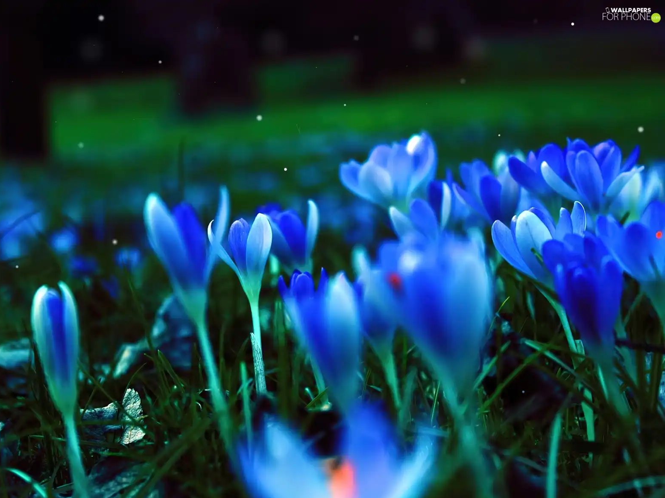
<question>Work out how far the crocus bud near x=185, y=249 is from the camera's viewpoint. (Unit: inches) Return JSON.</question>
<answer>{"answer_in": 14.9}</answer>
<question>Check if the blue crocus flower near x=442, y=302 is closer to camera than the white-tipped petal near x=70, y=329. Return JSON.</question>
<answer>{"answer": true}</answer>
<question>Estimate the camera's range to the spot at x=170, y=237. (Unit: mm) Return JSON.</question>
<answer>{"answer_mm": 374}</answer>
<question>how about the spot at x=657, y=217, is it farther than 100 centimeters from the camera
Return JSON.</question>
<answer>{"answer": false}</answer>
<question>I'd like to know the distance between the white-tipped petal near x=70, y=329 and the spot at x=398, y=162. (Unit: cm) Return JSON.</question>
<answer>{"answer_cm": 21.3}</answer>
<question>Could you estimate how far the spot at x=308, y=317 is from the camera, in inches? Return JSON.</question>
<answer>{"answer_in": 13.9}</answer>
